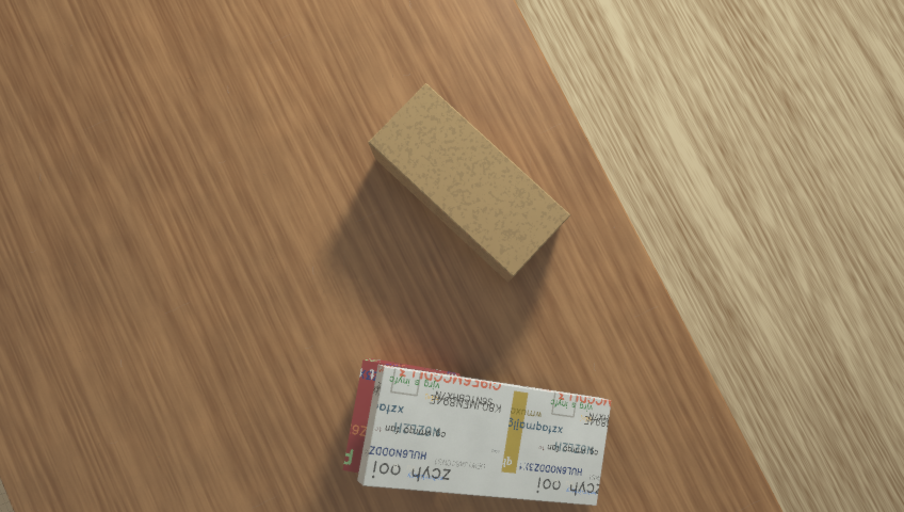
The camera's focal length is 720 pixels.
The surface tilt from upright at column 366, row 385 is 90°.
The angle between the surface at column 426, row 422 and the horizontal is 23°.
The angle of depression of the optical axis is 83°.
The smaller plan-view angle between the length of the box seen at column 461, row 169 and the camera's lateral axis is 43°.
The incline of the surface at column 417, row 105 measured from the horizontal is 0°.
